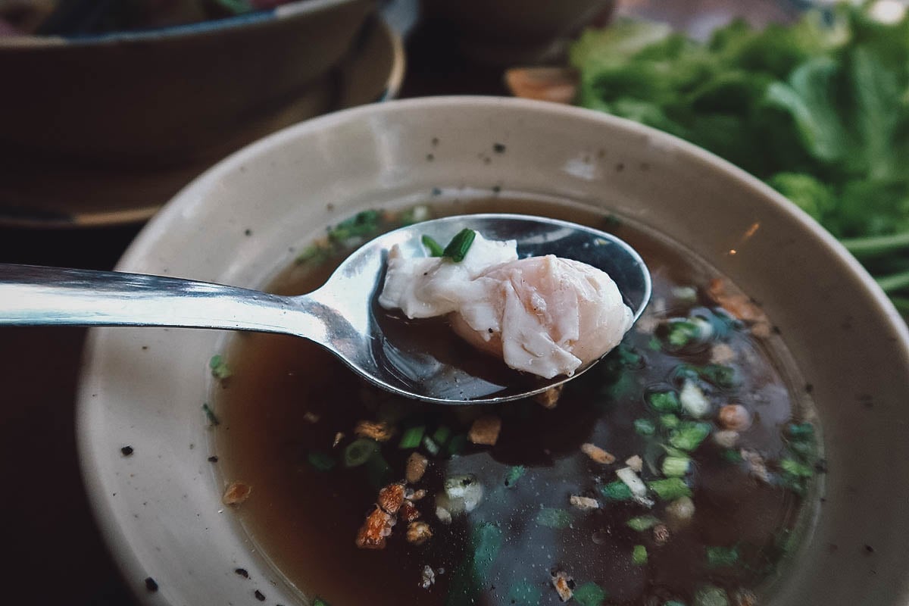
So how long's the piece of white fish at column 513, row 304, in millimeters? Roughly is fine. Just the number.
Answer:
48
Please work out how wide the piece of white fish at column 513, row 304 is. (Unit: millimeters) Roughly is fine. Just the number.
Answer:
23
Tell me how far into the scene the fried garlic bit at column 389, row 518 sits, measured from the camera. (Unit: millimeters) Roughly is fine. Just the number.
Answer:
133
What's the real length of the chopped green onion at column 356, row 226, longest dimension, in millimeters? Roughly is fine. Just the number.
Answer:
14
Work out how far the piece of white fish at column 513, row 304 is from the camera's viewpoint. (Unit: millimeters) Roughly is fine. Just the number.
Answer:
141
